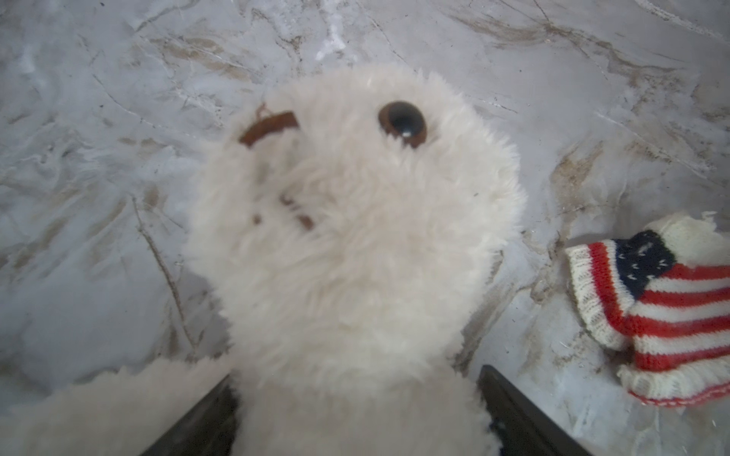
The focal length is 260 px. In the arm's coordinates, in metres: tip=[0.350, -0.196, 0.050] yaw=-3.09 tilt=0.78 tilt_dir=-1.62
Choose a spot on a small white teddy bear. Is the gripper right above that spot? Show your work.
Small white teddy bear: pixel (356, 212)
Spot straight below the gripper: (349, 370)
Error right in the image ≈ -0.005 m (as if seen from straight overhead; perspective puts the point's pixel right of the landing spot)
Error up in the image ≈ 0.047 m
Image right, in the arm's axes = (cos(yaw), sin(yaw)) = (cos(-3.09), sin(-3.09)) = (-0.999, -0.052)
Image up, in the arm's axes = (-sin(yaw), cos(yaw)) = (0.052, -0.999)
Move = error right · image right + error up · image up = -0.005 · (-0.999, -0.052) + 0.047 · (0.052, -0.999) = (0.007, -0.047) m
Target = tip + move = (0.350, -0.196) + (0.007, -0.047) = (0.357, -0.243) m
Length of the move = √(0.007² + (-0.047)²) = 0.048 m
Lined up (within 0.02 m)? 0.048 ≥ 0.02, so no
